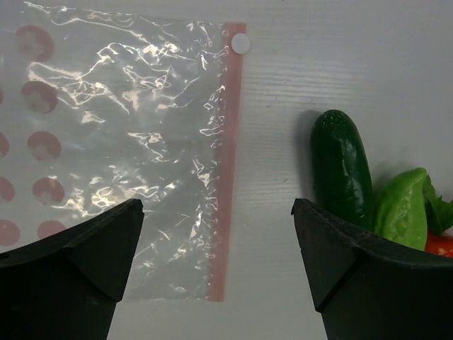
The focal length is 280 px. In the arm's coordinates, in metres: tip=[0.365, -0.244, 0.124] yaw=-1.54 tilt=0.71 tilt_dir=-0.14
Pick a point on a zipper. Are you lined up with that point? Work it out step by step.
Zipper: pixel (225, 178)
Going straight down, the gripper lands at: (205, 169)
Gap right in the picture ≈ 0.018 m
Gap up in the picture ≈ -0.009 m
Picture right, in the arm's axes = (cos(yaw), sin(yaw)) = (cos(-1.54), sin(-1.54)) = (0.031, -1.000)
Picture up, in the arm's axes = (-sin(yaw), cos(yaw)) = (1.000, 0.031)
Move = gap right × picture right + gap up × picture up = 0.018 × (0.031, -1.000) + (-0.009) × (1.000, 0.031) = (-0.008, -0.018) m
Target = tip + move = (0.365, -0.244) + (-0.008, -0.018) = (0.357, -0.262) m
Distance to move = √((-0.008)² + (-0.018)²) = 0.01970 m
Lined up (within 0.02 m)? 0.01970 < 0.02, so yes
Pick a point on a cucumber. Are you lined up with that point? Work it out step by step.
Cucumber: pixel (341, 171)
Going straight down, the gripper lands at: (205, 169)
Gap right in the picture ≈ 0.111 m
Gap up in the picture ≈ 0.003 m
Picture right, in the arm's axes = (cos(yaw), sin(yaw)) = (cos(-1.54), sin(-1.54)) = (0.031, -1.000)
Picture up, in the arm's axes = (-sin(yaw), cos(yaw)) = (1.000, 0.031)
Move = gap right × picture right + gap up × picture up = 0.111 × (0.031, -1.000) + 0.003 × (1.000, 0.031) = (0.006, -0.111) m
Target = tip + move = (0.365, -0.244) + (0.006, -0.111) = (0.371, -0.355) m
Distance to move = √(0.006² + (-0.111)²) = 0.111 m
Lined up (within 0.02 m)? 0.111 ≥ 0.02, so no
